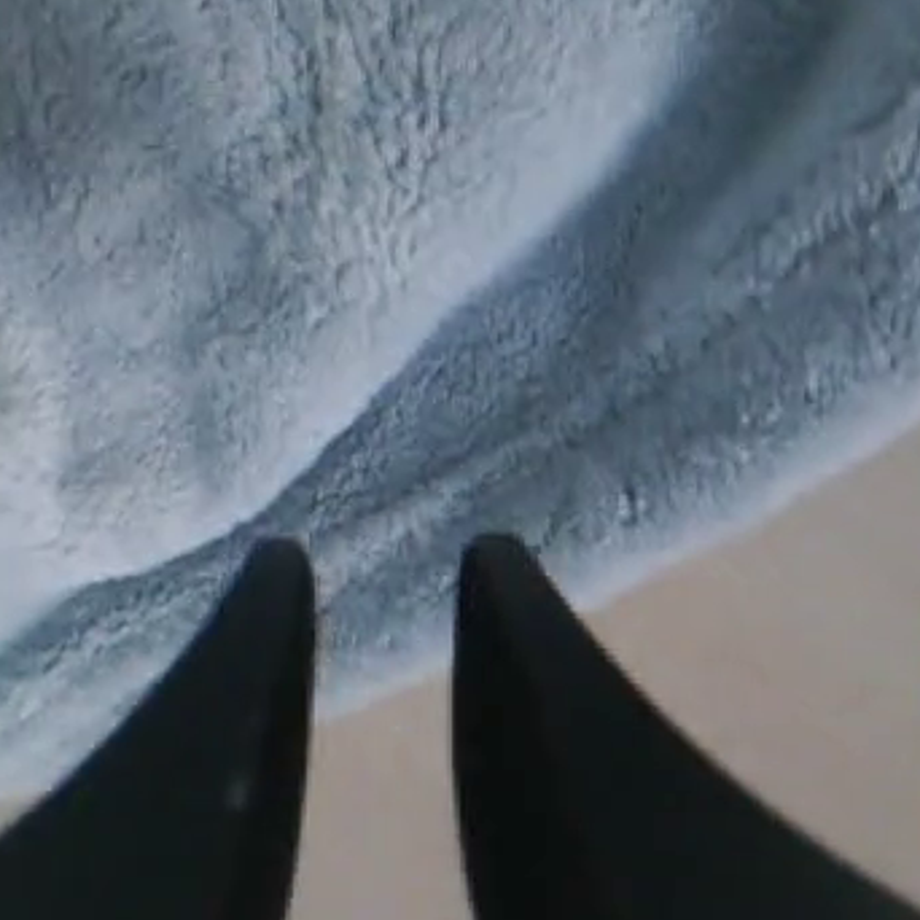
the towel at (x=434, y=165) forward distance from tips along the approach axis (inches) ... 2.3
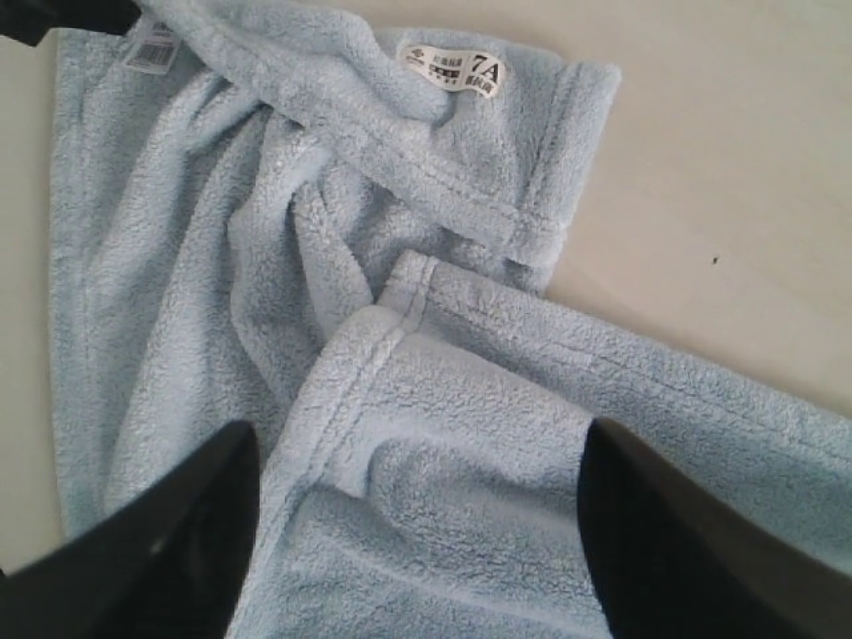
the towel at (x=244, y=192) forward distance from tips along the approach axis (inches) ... 9.5
